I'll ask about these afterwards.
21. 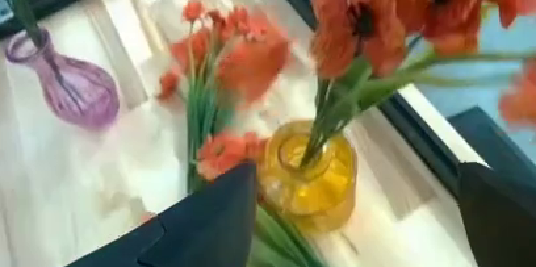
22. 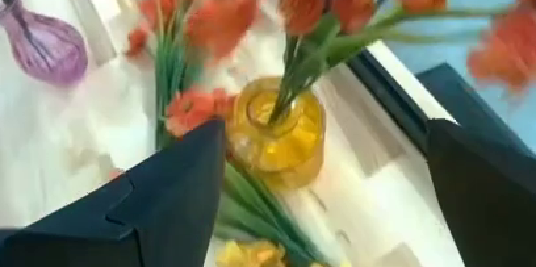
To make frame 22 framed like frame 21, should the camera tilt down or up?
Up.
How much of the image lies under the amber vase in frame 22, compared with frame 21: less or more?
More.
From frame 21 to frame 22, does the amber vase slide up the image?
Yes.
